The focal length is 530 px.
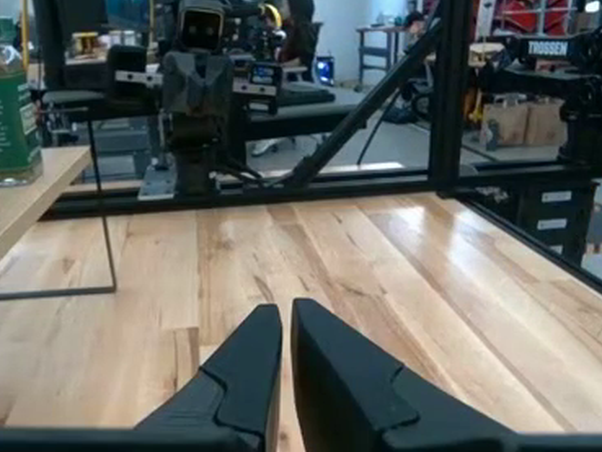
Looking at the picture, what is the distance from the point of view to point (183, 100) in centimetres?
66.4

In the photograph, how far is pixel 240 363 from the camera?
2.94 inches

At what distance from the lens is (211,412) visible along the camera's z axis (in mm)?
60

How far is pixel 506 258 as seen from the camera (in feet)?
2.08

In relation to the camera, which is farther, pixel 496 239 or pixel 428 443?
pixel 496 239

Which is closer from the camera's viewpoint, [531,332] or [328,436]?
[328,436]

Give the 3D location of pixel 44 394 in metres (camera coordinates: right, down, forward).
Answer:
(-0.195, 0.128, 0.380)

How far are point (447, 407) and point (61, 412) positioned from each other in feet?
1.21

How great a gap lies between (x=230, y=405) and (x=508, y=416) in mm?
364

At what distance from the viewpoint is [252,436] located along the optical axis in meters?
0.06

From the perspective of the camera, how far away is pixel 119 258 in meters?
0.64

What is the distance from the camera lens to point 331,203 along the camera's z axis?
2.759 ft

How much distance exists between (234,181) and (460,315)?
485 millimetres

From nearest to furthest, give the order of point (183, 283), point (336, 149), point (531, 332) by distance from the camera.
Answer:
point (531, 332) < point (183, 283) < point (336, 149)

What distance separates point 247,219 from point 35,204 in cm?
45.6

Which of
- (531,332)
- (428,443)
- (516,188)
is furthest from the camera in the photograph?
(516,188)

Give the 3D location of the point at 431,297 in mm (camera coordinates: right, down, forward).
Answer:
(128, 72, 544)

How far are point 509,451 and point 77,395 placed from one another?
40.6 cm

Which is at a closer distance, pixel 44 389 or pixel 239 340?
pixel 239 340

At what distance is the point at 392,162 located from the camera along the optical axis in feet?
3.24

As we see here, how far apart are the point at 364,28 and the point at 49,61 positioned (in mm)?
4113

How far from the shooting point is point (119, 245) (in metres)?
0.68

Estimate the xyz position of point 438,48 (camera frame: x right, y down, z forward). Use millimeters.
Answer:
(196, -257, 792)
